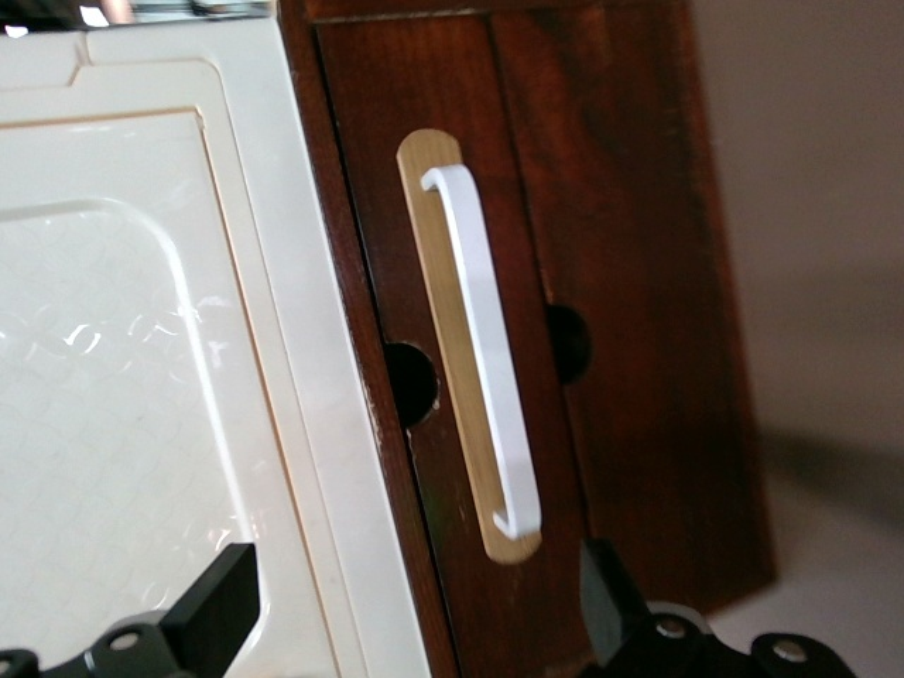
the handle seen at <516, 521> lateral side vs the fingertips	Right
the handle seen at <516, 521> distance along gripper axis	0.07 m
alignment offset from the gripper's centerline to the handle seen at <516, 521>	0.04 m right / 0.03 m down
